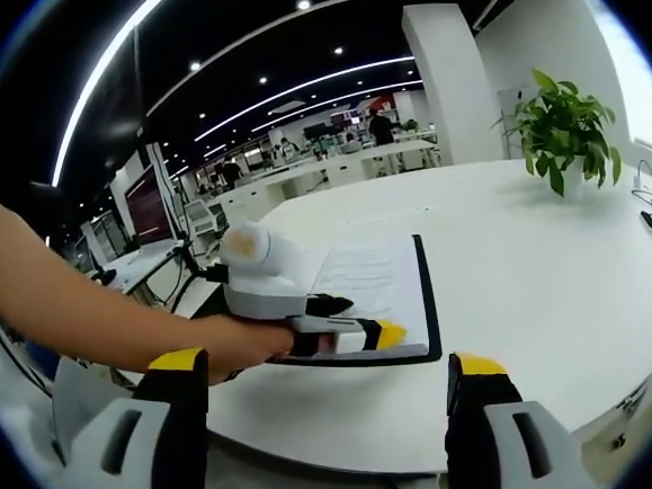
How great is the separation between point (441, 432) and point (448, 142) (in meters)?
2.90

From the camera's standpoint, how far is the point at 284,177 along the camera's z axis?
284.9 cm

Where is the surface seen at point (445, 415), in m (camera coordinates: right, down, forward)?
(0.112, 0.157, 0.159)

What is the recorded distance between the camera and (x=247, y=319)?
0.589 feet

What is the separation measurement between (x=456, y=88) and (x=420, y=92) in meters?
4.42

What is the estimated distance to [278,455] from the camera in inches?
6.42

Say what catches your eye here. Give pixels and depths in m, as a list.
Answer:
- folder [376,275]: 0.391 m

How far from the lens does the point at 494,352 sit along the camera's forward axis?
7.65 inches

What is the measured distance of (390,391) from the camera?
8.12 inches

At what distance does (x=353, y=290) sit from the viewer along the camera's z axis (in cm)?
37.5

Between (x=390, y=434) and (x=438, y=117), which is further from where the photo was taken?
(x=438, y=117)

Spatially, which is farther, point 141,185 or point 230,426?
point 141,185

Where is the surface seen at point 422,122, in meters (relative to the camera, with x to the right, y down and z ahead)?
(2.750, -3.501, 5.756)

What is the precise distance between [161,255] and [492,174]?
1.18 metres

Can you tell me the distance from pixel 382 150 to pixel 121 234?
5.36 m

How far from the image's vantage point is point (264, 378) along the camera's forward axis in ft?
0.88

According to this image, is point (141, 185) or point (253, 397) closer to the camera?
point (253, 397)

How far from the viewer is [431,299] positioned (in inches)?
12.14
